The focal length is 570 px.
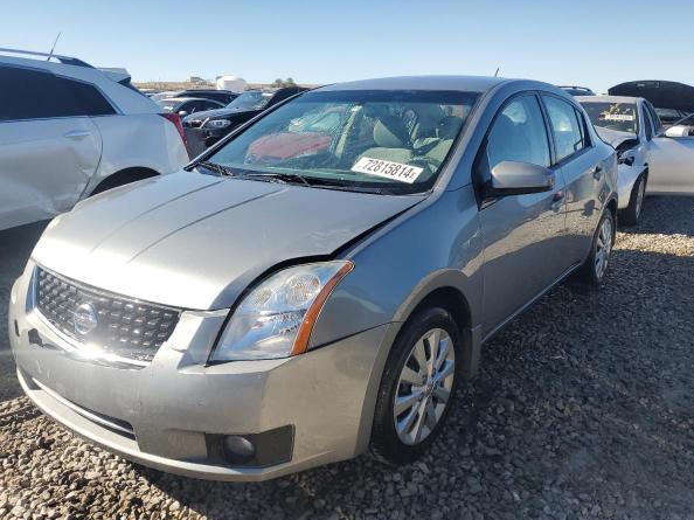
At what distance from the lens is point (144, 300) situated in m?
1.95

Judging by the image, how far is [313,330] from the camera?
189 centimetres

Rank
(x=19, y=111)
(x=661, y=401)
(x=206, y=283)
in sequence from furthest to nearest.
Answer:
(x=19, y=111)
(x=661, y=401)
(x=206, y=283)

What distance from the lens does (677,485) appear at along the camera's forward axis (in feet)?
7.69

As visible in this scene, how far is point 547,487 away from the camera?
7.62ft

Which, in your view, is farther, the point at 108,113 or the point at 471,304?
the point at 108,113

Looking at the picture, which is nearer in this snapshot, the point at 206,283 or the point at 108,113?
the point at 206,283

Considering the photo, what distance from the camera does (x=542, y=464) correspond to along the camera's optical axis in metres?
2.47

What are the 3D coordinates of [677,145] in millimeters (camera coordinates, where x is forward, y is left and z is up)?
(7107, -4111, 1426)

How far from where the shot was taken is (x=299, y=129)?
3.37 meters

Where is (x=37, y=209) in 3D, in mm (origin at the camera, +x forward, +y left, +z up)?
(4477, 2388, 388)

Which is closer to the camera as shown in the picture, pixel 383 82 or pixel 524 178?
pixel 524 178

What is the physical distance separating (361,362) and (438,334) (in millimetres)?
549

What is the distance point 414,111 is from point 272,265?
151cm

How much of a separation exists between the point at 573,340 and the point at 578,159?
1250 millimetres

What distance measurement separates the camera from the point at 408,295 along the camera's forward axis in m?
2.15

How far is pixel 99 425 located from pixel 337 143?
6.06ft

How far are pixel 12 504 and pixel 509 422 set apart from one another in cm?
215

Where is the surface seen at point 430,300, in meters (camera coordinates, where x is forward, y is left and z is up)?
(2.37, -0.35, -0.17)

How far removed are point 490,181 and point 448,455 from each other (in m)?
1.26

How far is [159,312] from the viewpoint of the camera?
193cm

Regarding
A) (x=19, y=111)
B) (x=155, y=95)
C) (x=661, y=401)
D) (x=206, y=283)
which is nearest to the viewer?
(x=206, y=283)

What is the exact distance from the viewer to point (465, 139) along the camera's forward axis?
9.10 feet
